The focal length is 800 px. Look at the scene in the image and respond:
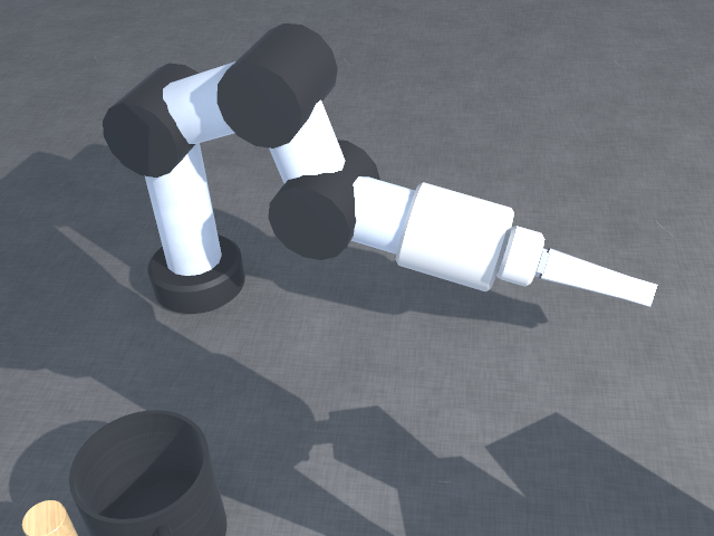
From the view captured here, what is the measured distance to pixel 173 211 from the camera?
2.348 feet

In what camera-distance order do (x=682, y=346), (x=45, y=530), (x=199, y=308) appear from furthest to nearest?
(x=199, y=308) → (x=682, y=346) → (x=45, y=530)

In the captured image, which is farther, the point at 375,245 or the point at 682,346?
the point at 682,346

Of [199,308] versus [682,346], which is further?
[199,308]

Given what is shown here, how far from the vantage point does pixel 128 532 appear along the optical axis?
507 mm

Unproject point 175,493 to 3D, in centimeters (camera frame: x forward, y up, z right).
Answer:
(61.0, -17.1, -13.8)

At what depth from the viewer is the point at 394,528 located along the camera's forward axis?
0.58 m

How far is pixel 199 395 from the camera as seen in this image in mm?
691

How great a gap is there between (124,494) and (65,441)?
0.293 feet

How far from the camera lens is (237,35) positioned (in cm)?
128.8

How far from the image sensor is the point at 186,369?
71.6 cm

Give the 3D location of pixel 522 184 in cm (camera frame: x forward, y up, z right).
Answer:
(91.7, 9.5, 18.9)

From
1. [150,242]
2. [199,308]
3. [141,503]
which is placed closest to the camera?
[141,503]

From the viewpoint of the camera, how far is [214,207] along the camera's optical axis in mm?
912

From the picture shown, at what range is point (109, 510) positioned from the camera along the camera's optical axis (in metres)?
0.59

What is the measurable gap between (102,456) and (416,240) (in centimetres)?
27.8

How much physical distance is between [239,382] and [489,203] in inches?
10.42

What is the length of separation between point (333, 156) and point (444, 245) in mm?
111

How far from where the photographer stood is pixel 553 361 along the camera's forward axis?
0.70 m

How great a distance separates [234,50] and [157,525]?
88.8 cm

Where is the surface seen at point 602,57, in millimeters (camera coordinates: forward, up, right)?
(1161, 304, 356)

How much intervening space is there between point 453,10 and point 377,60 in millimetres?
220

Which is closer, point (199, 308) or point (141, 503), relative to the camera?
point (141, 503)
